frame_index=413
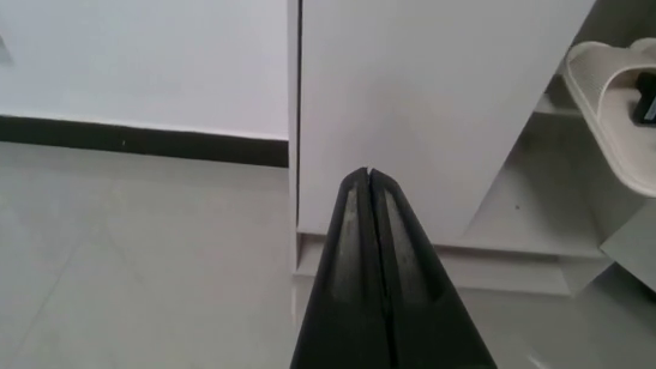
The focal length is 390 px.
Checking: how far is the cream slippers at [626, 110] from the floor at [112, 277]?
660 mm
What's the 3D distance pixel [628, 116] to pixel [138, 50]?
620 mm
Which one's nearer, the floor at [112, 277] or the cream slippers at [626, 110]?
the cream slippers
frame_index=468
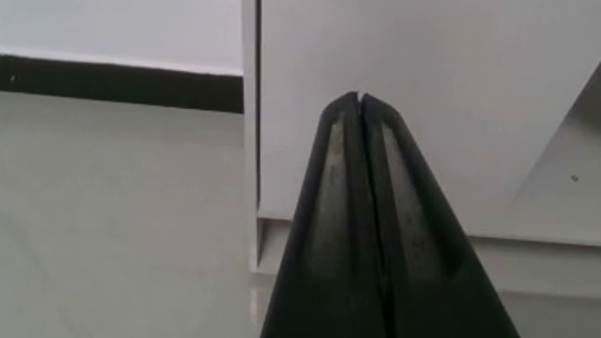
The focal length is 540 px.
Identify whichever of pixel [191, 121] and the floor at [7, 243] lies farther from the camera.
pixel [191, 121]
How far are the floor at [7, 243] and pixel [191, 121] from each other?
243 mm
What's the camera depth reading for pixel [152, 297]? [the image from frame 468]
552 mm
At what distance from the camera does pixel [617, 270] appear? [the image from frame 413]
641 mm
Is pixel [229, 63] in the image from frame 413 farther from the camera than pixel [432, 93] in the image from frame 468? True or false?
true
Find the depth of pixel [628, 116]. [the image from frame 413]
338 mm
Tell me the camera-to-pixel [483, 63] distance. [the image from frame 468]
324 mm
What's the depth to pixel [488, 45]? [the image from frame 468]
313 mm
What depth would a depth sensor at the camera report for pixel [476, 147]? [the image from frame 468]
386 mm
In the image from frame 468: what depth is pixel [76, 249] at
573 mm
